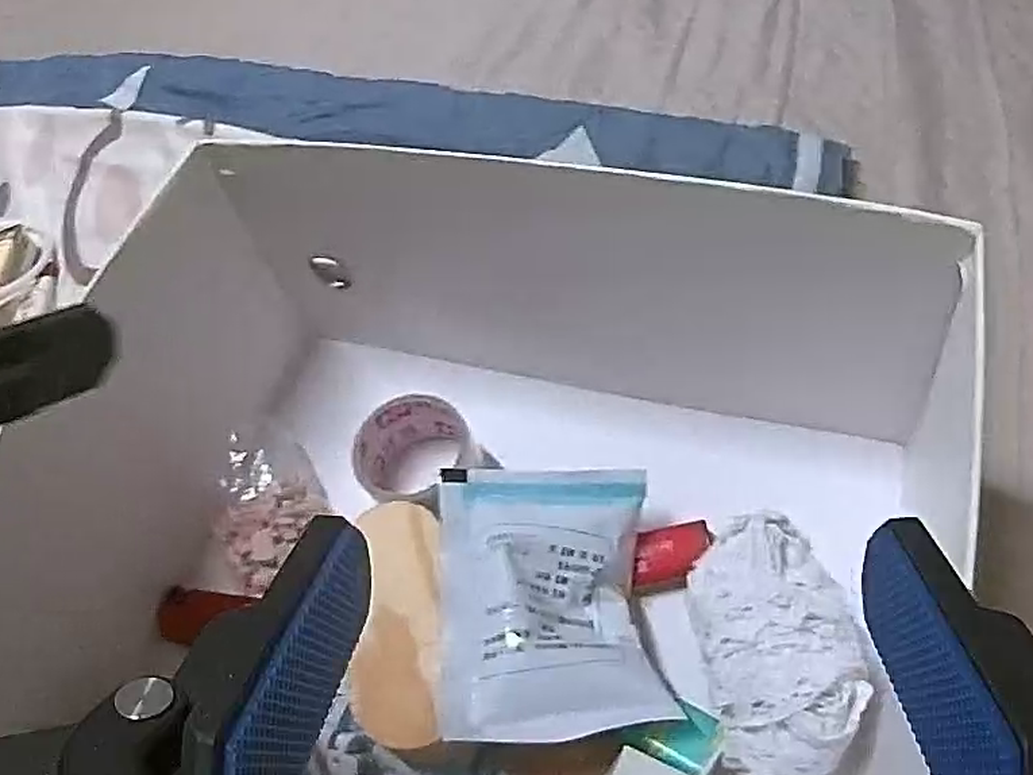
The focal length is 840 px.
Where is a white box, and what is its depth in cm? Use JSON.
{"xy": [774, 350], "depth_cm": 26.7}
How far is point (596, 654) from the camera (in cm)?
22.5
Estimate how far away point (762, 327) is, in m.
0.259
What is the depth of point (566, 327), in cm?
29.1
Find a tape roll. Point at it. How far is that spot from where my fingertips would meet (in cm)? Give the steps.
Where the fingertips would meet: pixel (627, 544), depth ≈ 12.9 cm
Tape roll: pixel (407, 423), depth ≈ 28.7 cm
Forward = object depth - fingertip depth = 28.7 - 12.9 = 15.8 cm
Right of the fingertips ≈ -7.7 cm
Down from the fingertips ≈ 0.2 cm
Straight-line distance = sqrt(forward^2 + right^2 + down^2) = sqrt(15.8^2 + (-7.7)^2 + 0.2^2) = 17.6 cm
